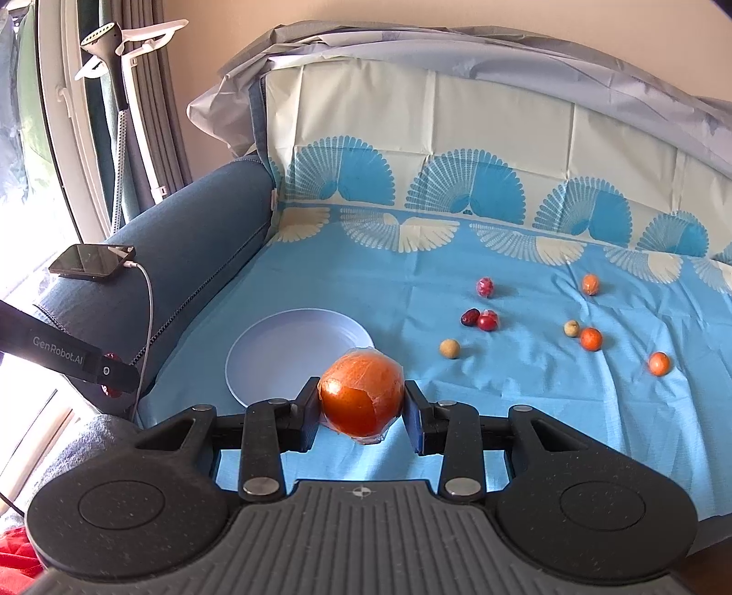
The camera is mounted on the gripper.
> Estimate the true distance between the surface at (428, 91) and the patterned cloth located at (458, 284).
roughly 0.434 meters
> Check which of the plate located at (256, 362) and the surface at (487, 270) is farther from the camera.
That would be the surface at (487, 270).
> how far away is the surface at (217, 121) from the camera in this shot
About 0.748 meters.
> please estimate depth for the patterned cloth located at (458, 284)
It's 0.593 meters away.
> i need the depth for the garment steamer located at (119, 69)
It's roughly 0.551 meters from the lens.
